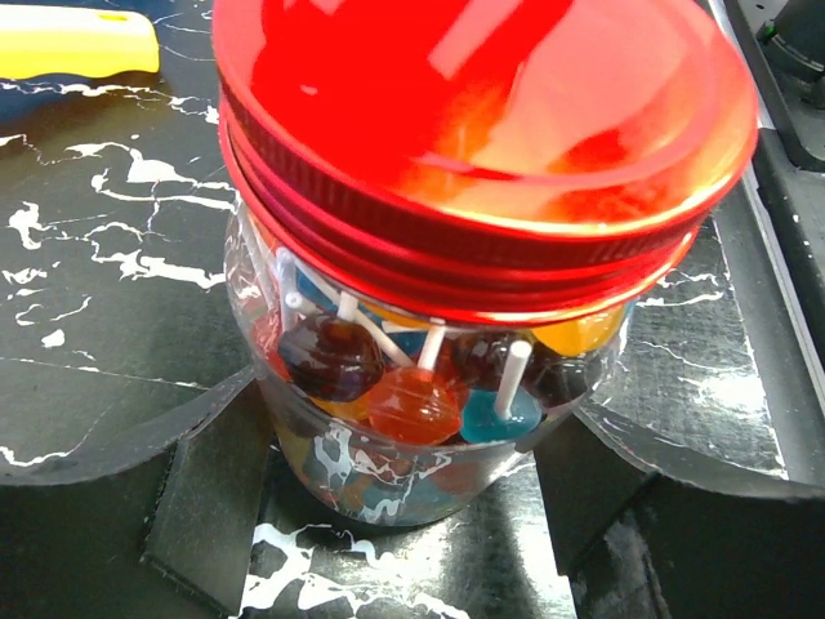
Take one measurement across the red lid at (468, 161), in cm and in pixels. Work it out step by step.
Physical span ≈ 6.1 cm
Endpoints: (227, 161), (747, 161)
Apparent span = 747 - 227 = 520 px
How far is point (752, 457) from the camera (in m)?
0.178
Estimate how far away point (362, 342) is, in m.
0.072
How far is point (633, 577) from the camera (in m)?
0.083
